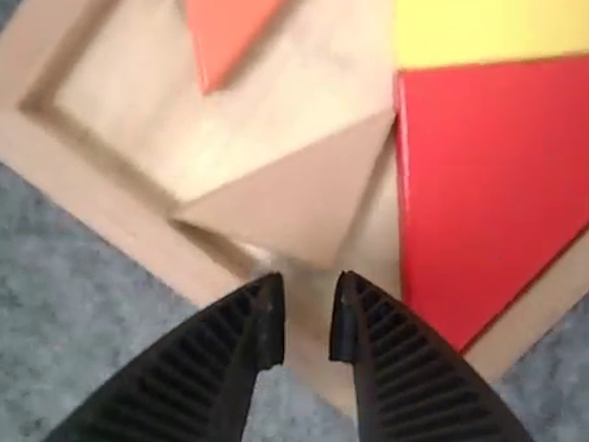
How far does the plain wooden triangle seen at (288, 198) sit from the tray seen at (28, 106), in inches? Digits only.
2.1

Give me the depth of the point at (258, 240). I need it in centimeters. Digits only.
12.1

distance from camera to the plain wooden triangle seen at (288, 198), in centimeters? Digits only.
11.9

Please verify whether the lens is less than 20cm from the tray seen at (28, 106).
yep

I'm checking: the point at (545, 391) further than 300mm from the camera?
nope

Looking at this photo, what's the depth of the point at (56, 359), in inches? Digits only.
5.2

